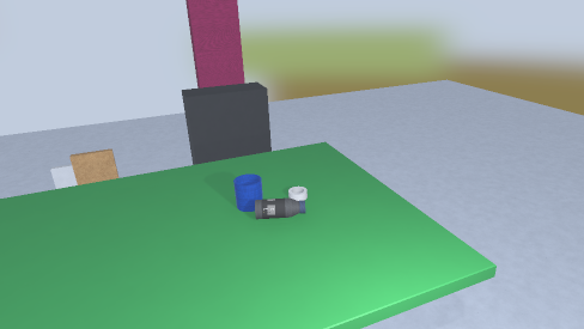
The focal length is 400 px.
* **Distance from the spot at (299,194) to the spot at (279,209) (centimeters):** 10.3
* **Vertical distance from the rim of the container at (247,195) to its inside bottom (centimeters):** 6.7
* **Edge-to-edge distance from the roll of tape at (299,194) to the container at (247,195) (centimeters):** 6.6
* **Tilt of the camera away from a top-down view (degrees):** 67
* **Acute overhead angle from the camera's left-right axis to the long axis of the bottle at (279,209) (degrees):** 1
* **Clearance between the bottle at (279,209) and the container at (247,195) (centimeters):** 1.2
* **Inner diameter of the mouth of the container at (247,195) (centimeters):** 6.1
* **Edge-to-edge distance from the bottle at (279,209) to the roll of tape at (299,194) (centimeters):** 4.8
